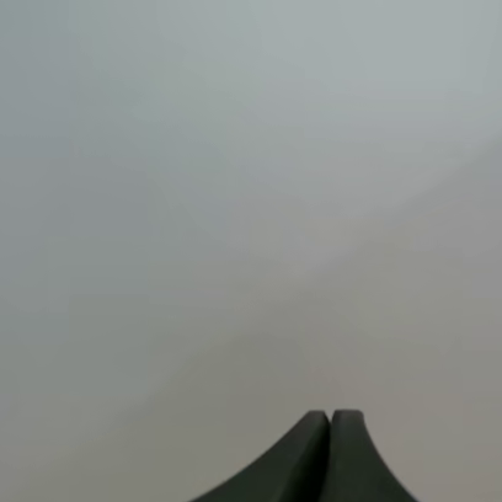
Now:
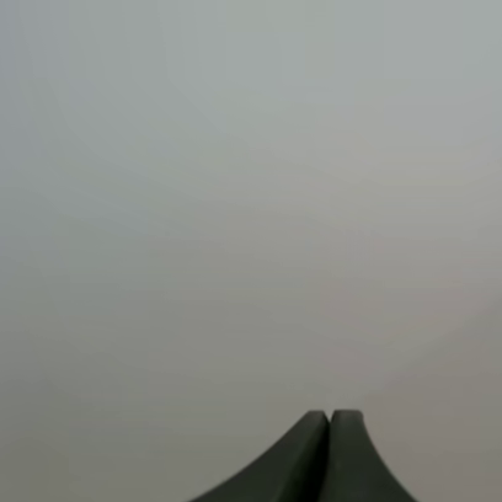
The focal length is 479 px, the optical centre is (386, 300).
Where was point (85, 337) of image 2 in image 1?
out of view
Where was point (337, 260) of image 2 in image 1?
[284, 106]
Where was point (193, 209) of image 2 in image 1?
[89, 33]
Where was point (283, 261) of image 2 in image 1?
[215, 107]
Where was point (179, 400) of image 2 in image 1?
[104, 280]
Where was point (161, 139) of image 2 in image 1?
out of view
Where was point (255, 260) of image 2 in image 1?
[179, 105]
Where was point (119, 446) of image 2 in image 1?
[41, 333]
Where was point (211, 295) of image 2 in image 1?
[127, 152]
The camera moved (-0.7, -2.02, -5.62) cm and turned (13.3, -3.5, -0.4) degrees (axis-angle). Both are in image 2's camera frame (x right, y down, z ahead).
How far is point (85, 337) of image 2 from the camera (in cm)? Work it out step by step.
In image 1: out of view, so can't triangulate
Depth: about 41.3 cm
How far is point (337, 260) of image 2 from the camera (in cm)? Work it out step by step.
In image 1: (284, 106)
Lens distortion: small
Corrected for the turn = (284, 106) rotated by (-13.3, 3.5, 0.4) degrees = (321, 227)
Shift in y = 227 - 260 = -33 px
Pixels from centre = 227 - 300 = -73 px
Depth = (focal length * move down - pixels from centre * move ahead) / shift = (479 * (-2.02) - (-73) * (-5.62)) / (-33) = (-967.58 - 410.26) / (-33) = -1377.84 / (-33) = 41.8 cm
